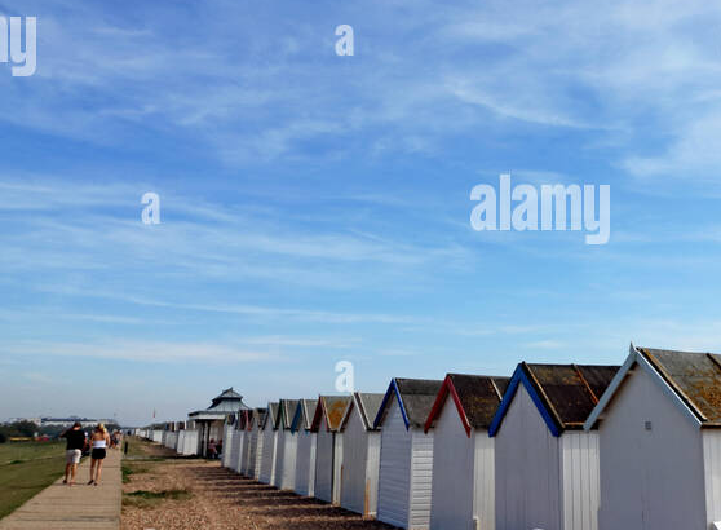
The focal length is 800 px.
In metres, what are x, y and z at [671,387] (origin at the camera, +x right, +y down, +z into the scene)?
(5.00, 2.01, 12.09)

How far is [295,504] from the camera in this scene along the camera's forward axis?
109 ft

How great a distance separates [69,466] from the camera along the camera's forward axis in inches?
1468

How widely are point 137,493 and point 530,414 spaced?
22.6m

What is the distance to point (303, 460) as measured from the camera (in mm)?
37249

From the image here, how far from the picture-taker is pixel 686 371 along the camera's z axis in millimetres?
12678

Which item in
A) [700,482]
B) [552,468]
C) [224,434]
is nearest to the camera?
[700,482]

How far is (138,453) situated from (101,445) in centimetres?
4858

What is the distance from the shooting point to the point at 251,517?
2837cm

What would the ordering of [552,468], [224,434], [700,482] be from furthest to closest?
1. [224,434]
2. [552,468]
3. [700,482]

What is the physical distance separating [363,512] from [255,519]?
11.8 ft

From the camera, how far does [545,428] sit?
1683 centimetres

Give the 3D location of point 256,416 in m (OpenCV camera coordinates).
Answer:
(-5.81, 9.39, 51.23)

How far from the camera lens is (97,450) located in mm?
38868

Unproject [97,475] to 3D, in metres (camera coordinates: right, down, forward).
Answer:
(-12.09, 10.26, 42.32)

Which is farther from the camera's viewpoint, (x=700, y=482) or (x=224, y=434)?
(x=224, y=434)

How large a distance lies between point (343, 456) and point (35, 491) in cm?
1220

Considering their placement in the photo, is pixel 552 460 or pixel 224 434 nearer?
pixel 552 460

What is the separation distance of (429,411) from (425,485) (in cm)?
220

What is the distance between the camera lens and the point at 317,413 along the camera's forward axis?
118ft

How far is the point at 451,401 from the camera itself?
2226 centimetres

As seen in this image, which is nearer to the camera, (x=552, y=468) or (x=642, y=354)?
(x=642, y=354)

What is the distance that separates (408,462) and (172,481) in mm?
24384
